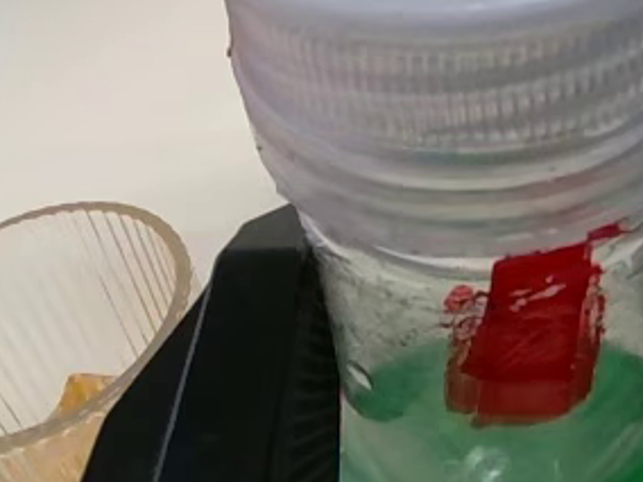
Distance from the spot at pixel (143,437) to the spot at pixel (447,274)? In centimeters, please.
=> About 2.4 centimeters
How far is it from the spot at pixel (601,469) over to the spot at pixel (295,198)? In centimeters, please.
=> About 4.1 centimeters
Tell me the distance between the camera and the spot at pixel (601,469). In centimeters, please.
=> About 8.6 centimeters
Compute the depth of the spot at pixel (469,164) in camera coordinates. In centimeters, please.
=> About 5.9 centimeters
